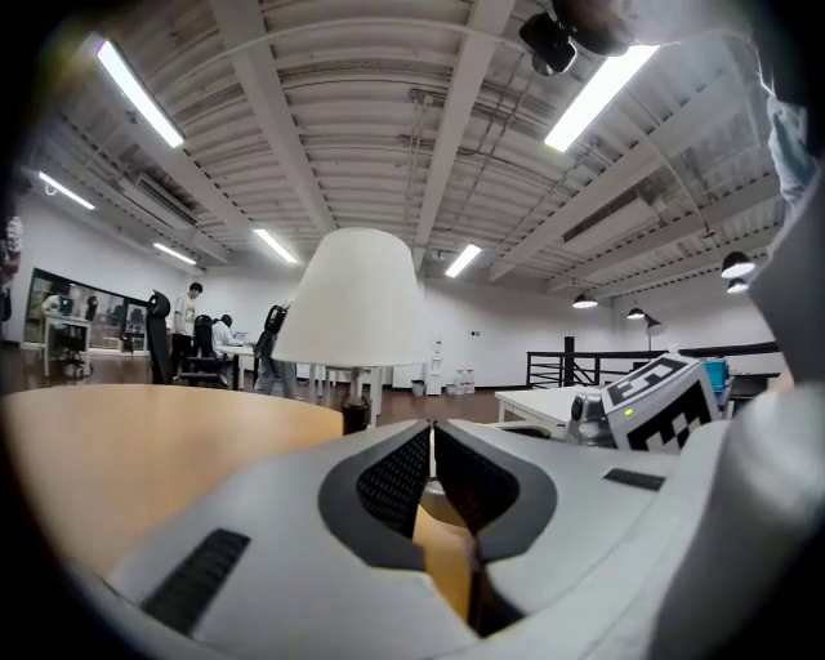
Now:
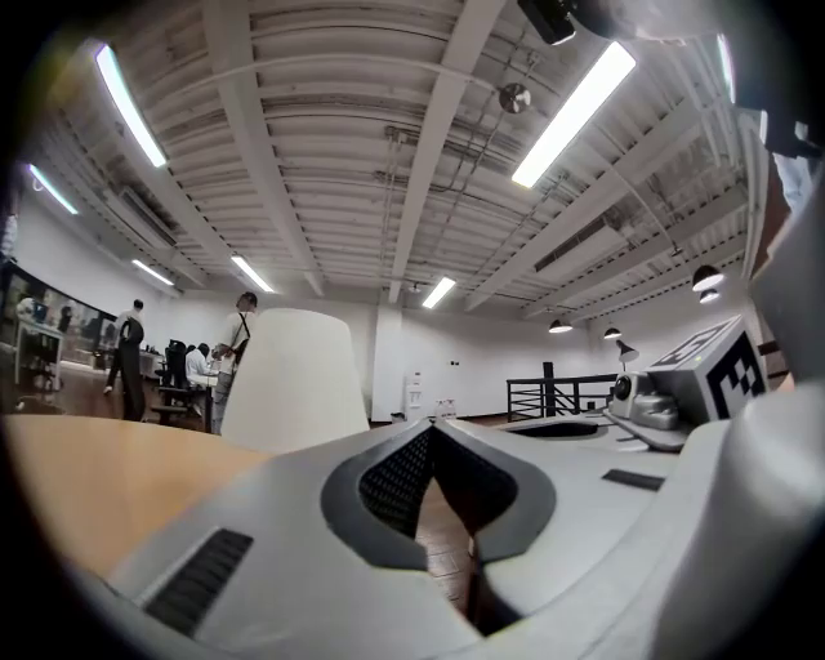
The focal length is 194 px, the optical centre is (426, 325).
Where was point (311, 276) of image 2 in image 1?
hidden
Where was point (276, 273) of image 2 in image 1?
[299, 244]
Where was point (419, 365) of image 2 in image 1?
[440, 334]
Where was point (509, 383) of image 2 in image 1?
[530, 355]
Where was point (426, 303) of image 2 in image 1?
[449, 272]
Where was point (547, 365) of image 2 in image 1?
[568, 339]
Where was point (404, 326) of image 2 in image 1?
[425, 295]
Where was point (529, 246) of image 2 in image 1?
[558, 215]
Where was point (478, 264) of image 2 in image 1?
[505, 232]
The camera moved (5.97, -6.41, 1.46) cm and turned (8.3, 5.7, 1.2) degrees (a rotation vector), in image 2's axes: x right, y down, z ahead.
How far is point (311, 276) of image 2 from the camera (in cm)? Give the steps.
Same point in image 1: hidden, so can't triangulate
Depth by eye ≈ 299.4 cm
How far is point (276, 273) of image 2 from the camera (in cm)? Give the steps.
Same point in image 1: (299, 244)
Lens distortion: too large to triangulate
Depth by eye ≈ 337.2 cm
